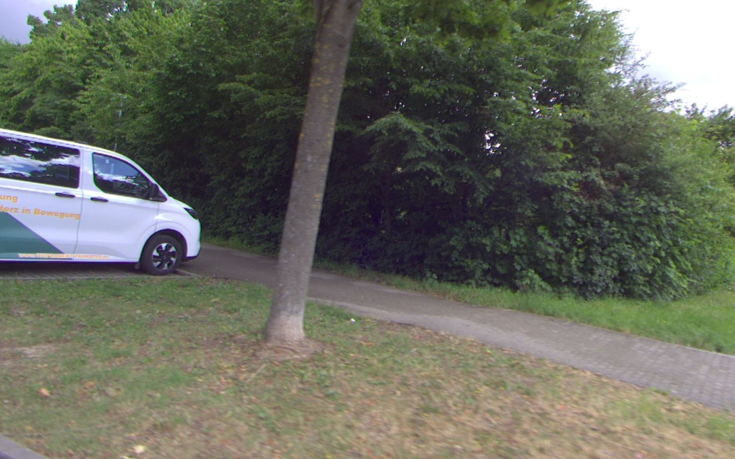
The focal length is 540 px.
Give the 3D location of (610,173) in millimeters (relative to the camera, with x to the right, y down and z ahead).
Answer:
(5452, -1205, 11619)

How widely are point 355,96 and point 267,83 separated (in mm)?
2178

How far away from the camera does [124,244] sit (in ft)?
29.7

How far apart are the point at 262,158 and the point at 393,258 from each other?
5032 millimetres

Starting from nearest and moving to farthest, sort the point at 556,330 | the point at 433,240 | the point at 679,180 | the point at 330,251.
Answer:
the point at 556,330 → the point at 679,180 → the point at 433,240 → the point at 330,251

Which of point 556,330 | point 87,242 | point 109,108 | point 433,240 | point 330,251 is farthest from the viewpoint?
point 109,108

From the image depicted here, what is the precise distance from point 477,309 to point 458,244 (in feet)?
8.79

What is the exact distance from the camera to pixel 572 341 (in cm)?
740

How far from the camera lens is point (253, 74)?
14068 millimetres

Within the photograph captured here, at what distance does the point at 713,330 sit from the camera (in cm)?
872

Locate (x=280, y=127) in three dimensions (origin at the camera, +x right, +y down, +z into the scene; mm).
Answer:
(-2124, -2460, 13937)

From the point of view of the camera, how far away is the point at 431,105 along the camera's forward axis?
11.4 meters

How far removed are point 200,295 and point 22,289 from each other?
206cm

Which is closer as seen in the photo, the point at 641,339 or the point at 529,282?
the point at 641,339

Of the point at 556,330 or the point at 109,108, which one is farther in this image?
the point at 109,108

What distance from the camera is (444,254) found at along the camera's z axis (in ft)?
39.9

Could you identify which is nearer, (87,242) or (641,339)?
(641,339)

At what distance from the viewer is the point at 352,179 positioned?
13904 mm

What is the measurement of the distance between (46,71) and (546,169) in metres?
24.3

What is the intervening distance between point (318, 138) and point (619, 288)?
32.8ft

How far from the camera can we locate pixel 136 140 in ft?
62.9

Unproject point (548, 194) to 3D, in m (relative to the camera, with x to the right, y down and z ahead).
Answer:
(4.40, -0.81, 12.82)

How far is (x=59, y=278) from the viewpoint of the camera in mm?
8556
